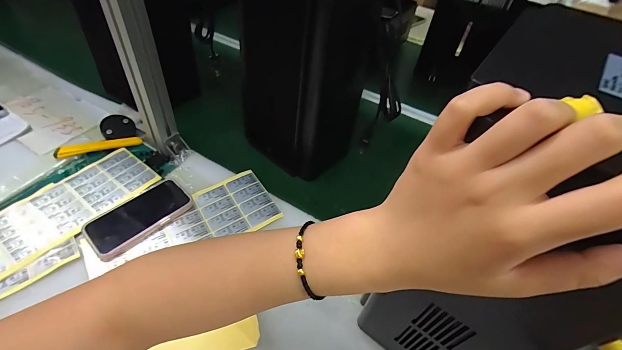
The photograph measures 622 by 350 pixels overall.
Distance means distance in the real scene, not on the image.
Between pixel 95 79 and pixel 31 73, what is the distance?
48.8 cm

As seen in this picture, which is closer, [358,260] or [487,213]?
[487,213]

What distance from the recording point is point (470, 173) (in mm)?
149

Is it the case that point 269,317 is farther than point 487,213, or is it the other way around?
point 269,317

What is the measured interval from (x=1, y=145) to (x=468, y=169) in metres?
0.761

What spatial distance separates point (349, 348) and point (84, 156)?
555 millimetres

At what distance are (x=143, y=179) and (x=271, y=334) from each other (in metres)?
0.344

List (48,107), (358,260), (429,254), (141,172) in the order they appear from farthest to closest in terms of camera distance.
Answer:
(48,107) → (141,172) → (358,260) → (429,254)

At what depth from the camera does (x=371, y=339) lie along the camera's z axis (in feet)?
1.340

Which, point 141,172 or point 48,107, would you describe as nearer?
point 141,172

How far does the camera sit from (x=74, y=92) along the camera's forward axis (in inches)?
27.08

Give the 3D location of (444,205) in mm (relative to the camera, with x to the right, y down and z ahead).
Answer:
(67, 15, 160)

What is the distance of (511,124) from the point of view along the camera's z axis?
13.7 cm

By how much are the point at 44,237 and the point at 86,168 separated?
0.466 feet

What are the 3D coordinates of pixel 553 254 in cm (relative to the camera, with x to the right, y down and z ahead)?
(11.9, 3.9, 15.6)

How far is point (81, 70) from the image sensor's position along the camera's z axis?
114.4cm

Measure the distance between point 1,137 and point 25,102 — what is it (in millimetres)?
135

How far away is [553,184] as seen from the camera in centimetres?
13.3

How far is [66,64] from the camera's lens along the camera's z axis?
1.127 metres

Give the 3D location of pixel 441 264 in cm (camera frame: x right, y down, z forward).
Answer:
(7.0, 4.7, 16.9)

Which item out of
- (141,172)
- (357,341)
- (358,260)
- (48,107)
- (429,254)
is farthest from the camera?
(48,107)

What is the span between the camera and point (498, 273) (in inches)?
6.16

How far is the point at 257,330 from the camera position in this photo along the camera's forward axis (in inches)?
15.01
